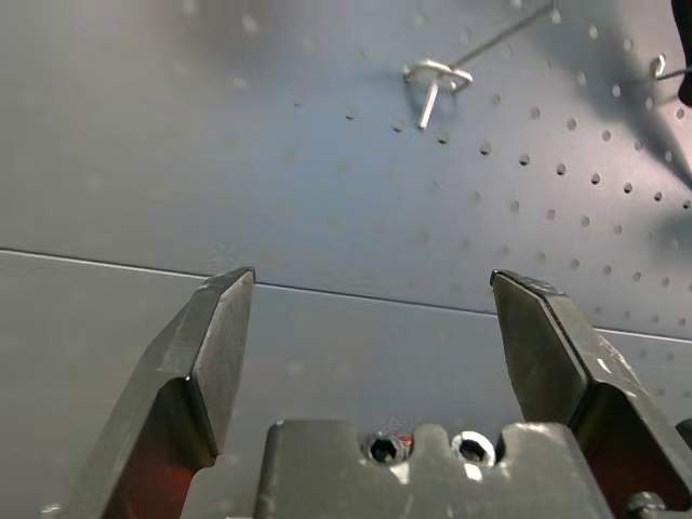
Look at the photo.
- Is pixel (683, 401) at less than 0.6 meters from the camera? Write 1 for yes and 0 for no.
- 1
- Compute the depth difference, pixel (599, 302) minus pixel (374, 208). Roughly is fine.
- 0.05 meters
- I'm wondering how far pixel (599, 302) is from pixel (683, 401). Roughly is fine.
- 0.11 meters
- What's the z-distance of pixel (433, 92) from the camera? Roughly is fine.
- 0.20 meters
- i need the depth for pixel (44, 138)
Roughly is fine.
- 0.16 meters
